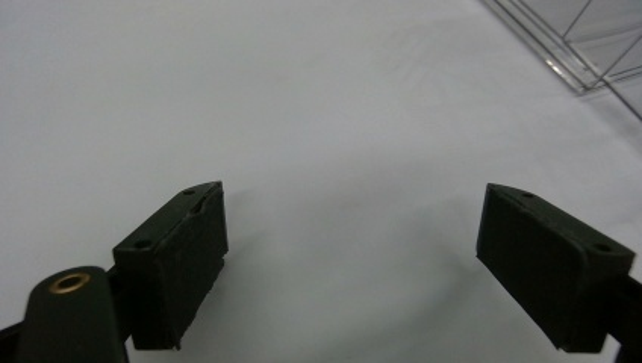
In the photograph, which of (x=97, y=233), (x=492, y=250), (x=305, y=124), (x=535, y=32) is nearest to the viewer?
(x=492, y=250)

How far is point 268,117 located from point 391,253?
7.3 centimetres

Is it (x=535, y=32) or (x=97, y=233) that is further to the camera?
(x=535, y=32)

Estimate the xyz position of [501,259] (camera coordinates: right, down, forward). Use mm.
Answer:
(46, 20, 83)

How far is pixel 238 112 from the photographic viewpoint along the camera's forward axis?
0.137m

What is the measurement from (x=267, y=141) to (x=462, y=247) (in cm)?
8.1

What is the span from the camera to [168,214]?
74 mm

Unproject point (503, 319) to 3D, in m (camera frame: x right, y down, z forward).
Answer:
(0.055, 0.042, 0.098)

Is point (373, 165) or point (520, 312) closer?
point (520, 312)

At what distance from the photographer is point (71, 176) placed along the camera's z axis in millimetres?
120

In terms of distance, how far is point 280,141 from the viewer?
0.130 meters

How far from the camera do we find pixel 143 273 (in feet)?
0.205

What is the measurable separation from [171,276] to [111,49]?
0.462ft

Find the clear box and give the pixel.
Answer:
(582, 46)

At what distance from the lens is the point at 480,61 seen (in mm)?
155

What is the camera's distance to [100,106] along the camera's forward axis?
0.451 feet

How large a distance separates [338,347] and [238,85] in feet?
0.365

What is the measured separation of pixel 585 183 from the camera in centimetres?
12.2
